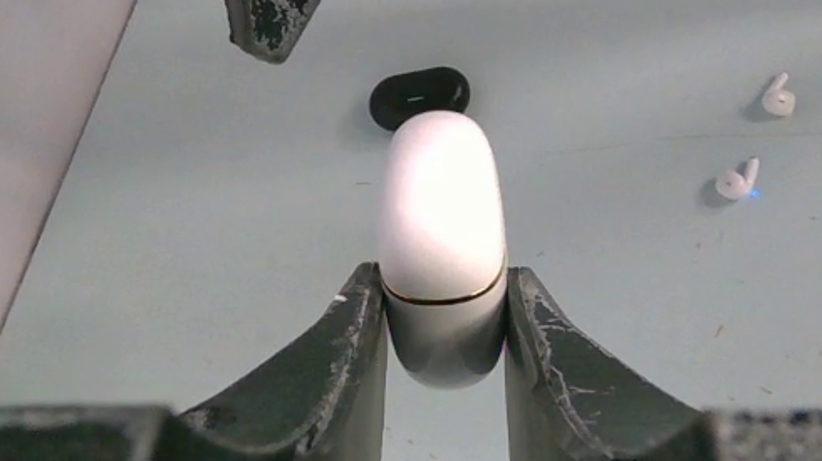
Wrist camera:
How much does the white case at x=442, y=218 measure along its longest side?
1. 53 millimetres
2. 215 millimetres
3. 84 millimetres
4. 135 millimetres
1. 53 millimetres
